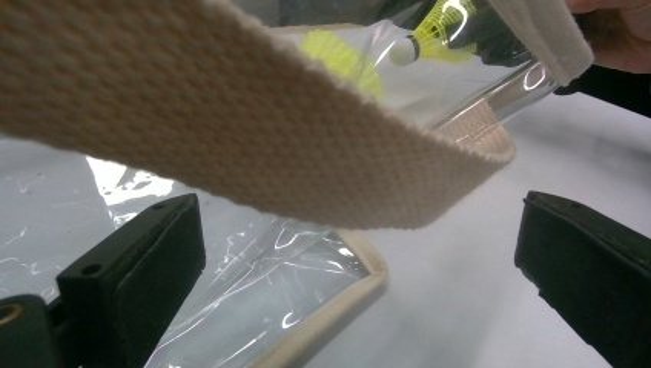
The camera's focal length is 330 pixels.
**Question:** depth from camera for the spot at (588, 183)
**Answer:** ~30.3 cm.

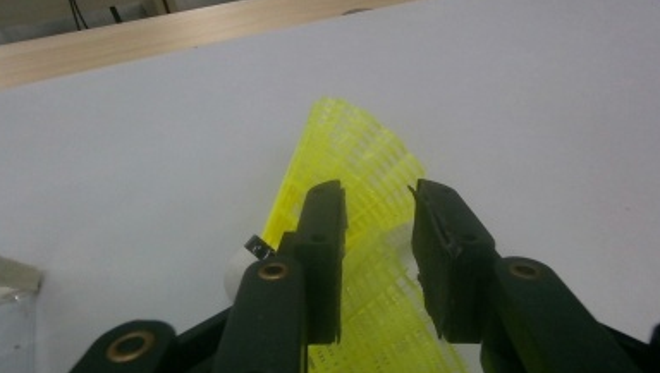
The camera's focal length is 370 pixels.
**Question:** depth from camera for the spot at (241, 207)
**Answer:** ~18.1 cm.

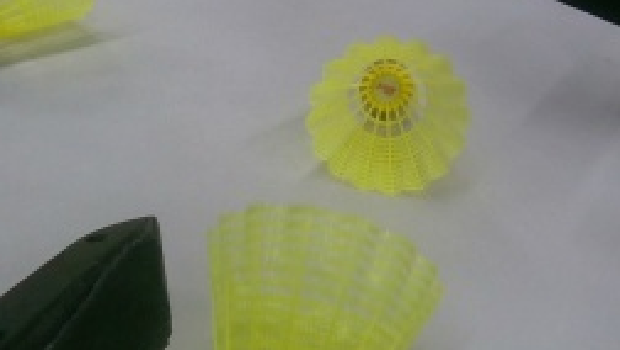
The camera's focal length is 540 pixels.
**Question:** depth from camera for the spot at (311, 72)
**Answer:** ~29.7 cm.

